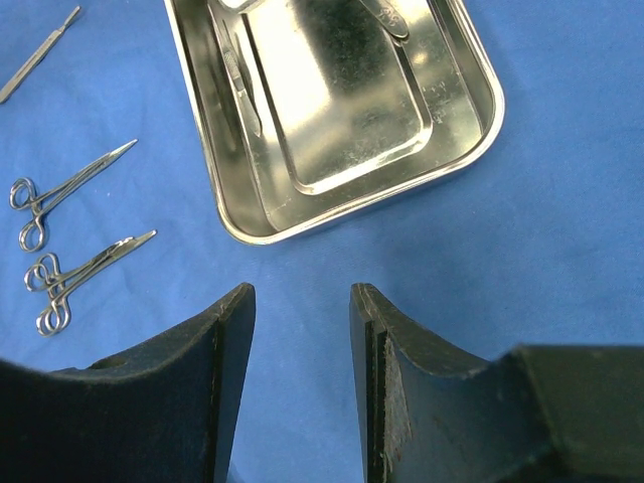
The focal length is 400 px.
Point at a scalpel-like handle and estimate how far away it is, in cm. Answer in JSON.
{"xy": [21, 75], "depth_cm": 37.1}
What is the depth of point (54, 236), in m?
0.34
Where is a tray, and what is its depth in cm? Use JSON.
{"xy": [327, 115], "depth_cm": 25.6}
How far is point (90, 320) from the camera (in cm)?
31.9
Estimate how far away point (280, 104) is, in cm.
26.9
